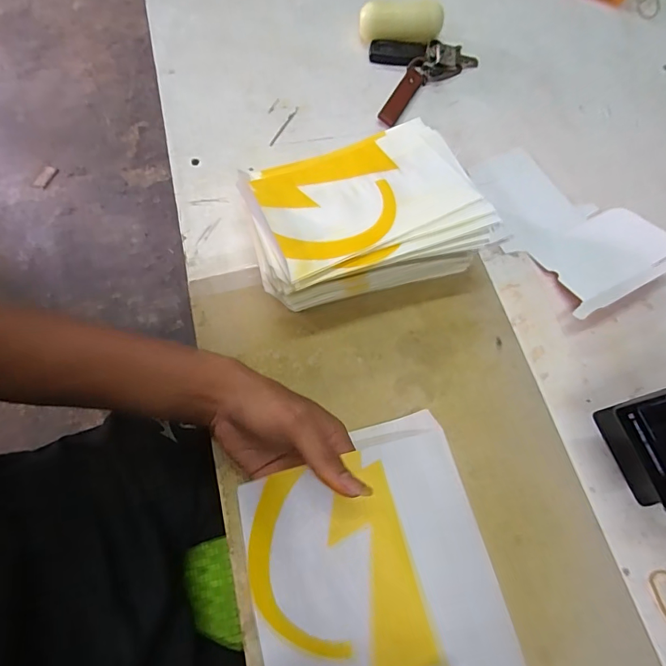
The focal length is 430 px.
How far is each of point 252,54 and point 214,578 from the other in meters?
0.653

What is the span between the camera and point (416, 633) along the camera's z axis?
0.269 meters

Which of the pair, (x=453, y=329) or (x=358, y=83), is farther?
(x=358, y=83)

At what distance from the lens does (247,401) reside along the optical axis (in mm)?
289

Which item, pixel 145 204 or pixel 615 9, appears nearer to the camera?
pixel 615 9

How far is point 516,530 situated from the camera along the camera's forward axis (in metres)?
0.333

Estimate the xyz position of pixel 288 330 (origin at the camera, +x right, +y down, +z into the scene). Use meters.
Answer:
(-0.041, -0.002, 0.395)

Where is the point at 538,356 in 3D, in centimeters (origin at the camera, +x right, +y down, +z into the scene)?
(18.6, 2.1, 38.9)

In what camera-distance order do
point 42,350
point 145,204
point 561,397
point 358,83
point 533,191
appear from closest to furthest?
point 42,350
point 561,397
point 533,191
point 358,83
point 145,204

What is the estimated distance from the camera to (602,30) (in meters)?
0.551

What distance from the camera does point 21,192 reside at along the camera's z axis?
1381 millimetres

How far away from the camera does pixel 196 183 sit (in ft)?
1.535

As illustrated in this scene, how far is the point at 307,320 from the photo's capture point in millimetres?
400

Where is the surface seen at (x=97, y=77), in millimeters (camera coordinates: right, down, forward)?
(-857, -929, 1561)

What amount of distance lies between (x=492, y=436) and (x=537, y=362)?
8.4 cm

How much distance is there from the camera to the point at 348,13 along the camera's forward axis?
57.0 centimetres

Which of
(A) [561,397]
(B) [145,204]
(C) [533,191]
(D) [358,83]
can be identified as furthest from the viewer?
(B) [145,204]

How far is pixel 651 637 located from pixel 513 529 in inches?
4.45

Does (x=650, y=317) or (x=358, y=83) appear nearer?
(x=650, y=317)

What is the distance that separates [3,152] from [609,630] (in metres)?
1.890

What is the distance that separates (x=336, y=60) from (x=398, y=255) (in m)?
0.344

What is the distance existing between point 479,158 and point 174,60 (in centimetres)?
39.8

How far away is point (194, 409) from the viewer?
31.5cm
